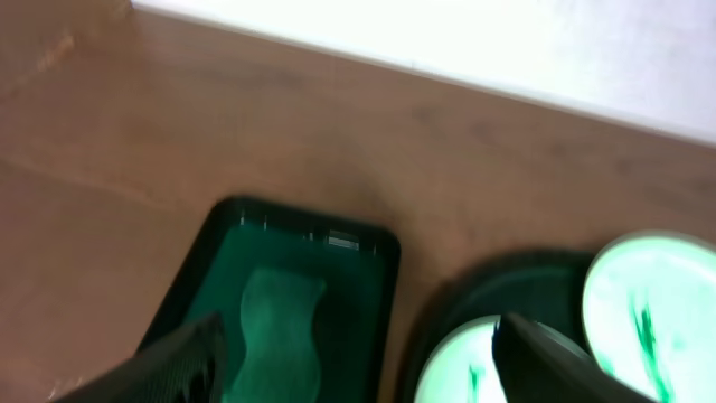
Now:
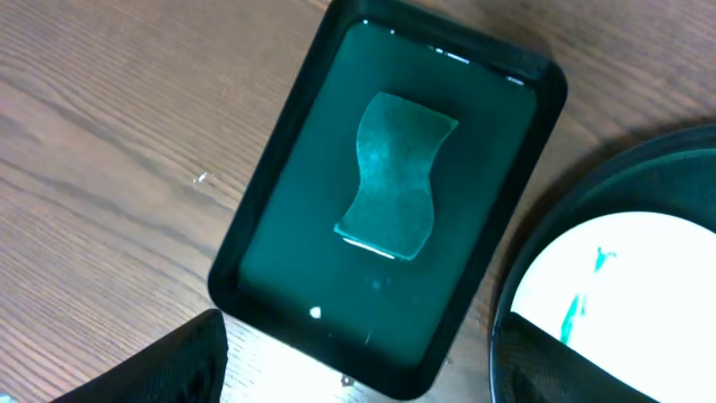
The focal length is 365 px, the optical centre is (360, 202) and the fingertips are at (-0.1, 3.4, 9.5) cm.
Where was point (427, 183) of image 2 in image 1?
[310, 339]
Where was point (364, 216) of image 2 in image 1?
[252, 382]
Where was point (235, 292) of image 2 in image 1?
out of view
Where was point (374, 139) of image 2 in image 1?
[255, 307]
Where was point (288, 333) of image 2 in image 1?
out of view
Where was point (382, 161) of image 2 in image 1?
[264, 326]
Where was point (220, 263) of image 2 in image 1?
out of view
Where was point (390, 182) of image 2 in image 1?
[274, 344]
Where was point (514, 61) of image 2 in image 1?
[359, 234]
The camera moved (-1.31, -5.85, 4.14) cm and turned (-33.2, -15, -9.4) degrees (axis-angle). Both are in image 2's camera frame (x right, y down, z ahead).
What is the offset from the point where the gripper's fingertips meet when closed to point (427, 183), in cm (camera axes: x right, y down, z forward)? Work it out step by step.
In image 1: (310, 339)
Lens distortion: small
Corrected for the turn = (310, 339) rotated by (33.2, 15, 9.4) degrees = (405, 118)
Parallax in y = 118 − 183 = -65 px
Pixels from centre = 118 − 202 = -84 px
Depth = (focal length × move down − pixels from centre × move ahead) ÷ parallax = (365 × (-5.85) − (-84) × 4.14) ÷ (-65) = (-2135.25 − (-347.76)) ÷ (-65) = -1787.49 ÷ (-65) = 27.5 cm
Right of the camera = (x − centre x) × depth ÷ focal length = (427 − 360) × 27.5 ÷ 365 = 5.0 cm
Down from the camera = (y − centre y) × depth ÷ focal length = (183 − 202) × 27.5 ÷ 365 = -1.4 cm
Offset = (right, down, depth) − fingertips = (5.0, -1.4, 27.5) − (-0.1, 3.4, 9.5) = (5.1, -4.8, 18.0) cm
Between the fingers? no
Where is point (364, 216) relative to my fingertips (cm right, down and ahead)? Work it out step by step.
In image 1: (252, 382)
Lens distortion: small
Corrected for the turn = (252, 382) rotated by (33.2, 15, 9.4) degrees = (350, 145)
Parallax in y = 145 − 216 = -71 px
Pixels from centre = 145 − 202 = -57 px
Depth = (focal length × move down − pixels from centre × move ahead) ÷ parallax = (365 × (-5.85) − (-57) × 4.14) ÷ (-71) = (-2135.25 − (-235.98)) ÷ (-71) = -1899.27 ÷ (-71) = 26.8 cm
Right of the camera = (x − centre x) × depth ÷ focal length = (364 − 360) × 26.8 ÷ 365 = 0.3 cm
Down from the camera = (y − centre y) × depth ÷ focal length = (216 − 202) × 26.8 ÷ 365 = 1.0 cm
Offset = (right, down, depth) − fingertips = (0.3, 1.0, 26.8) − (-0.1, 3.4, 9.5) = (0.4, -2.4, 17.3) cm
Between the fingers? no
